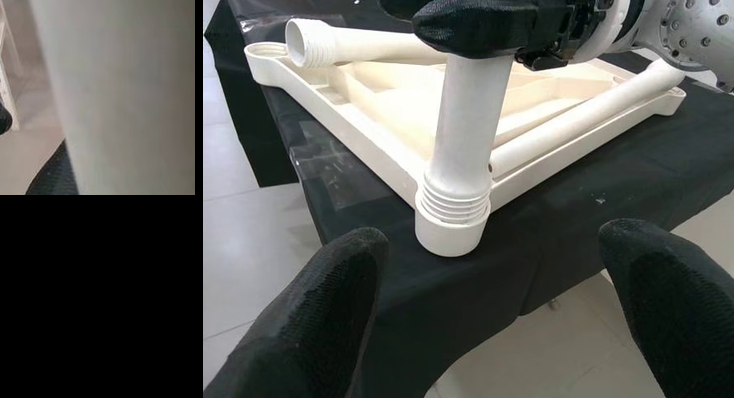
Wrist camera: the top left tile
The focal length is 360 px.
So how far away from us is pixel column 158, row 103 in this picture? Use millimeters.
53
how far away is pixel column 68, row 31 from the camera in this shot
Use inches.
2.2
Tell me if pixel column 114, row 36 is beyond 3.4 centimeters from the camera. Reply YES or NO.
YES
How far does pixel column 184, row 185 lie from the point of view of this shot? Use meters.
0.058
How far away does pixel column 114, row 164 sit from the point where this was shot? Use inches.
2.5
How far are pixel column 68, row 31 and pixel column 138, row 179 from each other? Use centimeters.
2.7
